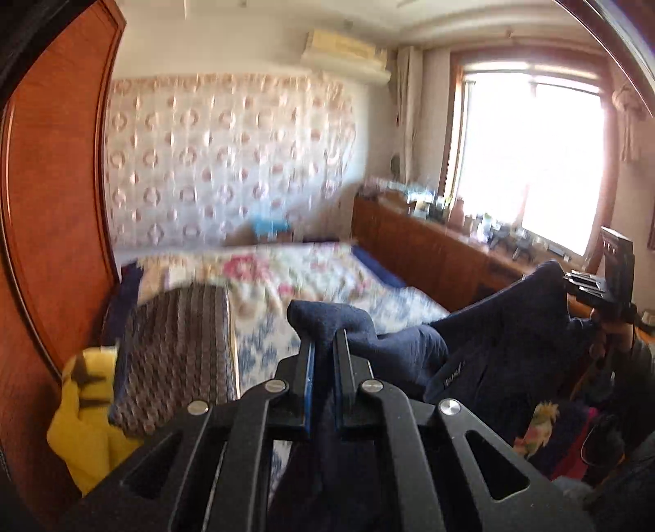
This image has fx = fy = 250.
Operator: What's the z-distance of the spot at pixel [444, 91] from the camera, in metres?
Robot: About 1.602 metres.
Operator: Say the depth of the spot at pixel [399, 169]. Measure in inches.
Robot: About 85.9 inches.
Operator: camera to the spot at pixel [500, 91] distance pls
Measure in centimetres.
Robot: About 124.1 centimetres.
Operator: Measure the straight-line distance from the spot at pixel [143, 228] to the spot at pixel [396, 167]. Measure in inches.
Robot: About 95.3 inches.
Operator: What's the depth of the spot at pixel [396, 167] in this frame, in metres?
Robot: About 2.321 metres.
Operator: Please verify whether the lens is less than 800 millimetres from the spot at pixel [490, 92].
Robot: No.
